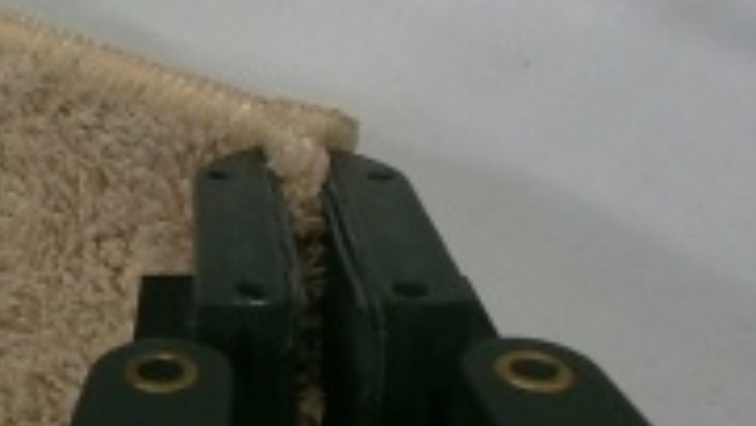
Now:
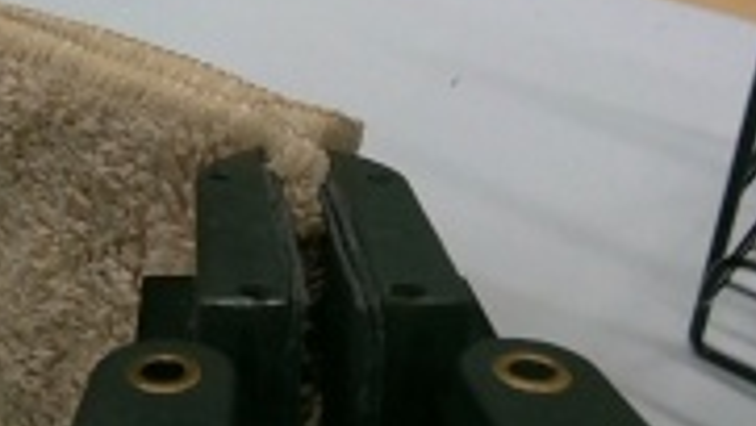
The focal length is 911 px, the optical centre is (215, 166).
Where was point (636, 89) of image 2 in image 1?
out of view
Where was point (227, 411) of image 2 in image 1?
on the gripper
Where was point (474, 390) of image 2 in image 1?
on the gripper
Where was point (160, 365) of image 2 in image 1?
on the gripper
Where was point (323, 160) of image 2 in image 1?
on the gripper
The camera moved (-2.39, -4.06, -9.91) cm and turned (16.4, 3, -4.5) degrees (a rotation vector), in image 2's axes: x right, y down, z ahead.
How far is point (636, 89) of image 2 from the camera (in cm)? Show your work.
Same point in image 1: out of view, so can't triangulate
Depth by eye ≈ 36.9 cm
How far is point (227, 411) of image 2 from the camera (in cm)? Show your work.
Same point in image 1: it moves with the camera, so can't triangulate
Depth by eye ≈ 6.5 cm
